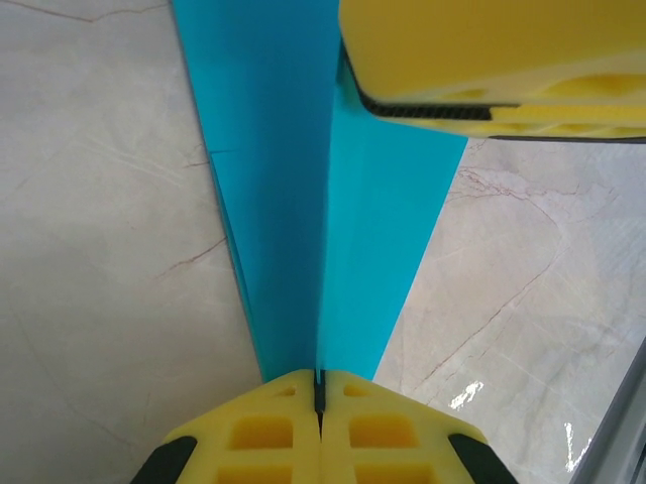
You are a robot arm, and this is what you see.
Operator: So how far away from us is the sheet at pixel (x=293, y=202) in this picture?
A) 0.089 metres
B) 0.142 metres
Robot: A
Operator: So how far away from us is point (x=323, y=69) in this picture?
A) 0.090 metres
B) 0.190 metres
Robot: A
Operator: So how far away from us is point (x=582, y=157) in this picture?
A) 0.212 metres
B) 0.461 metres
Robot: A
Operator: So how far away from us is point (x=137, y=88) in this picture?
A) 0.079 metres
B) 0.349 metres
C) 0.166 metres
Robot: A
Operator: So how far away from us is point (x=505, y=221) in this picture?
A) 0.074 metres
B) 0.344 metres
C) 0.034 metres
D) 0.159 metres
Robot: D
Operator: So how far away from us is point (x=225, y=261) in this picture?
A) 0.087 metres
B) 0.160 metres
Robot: A
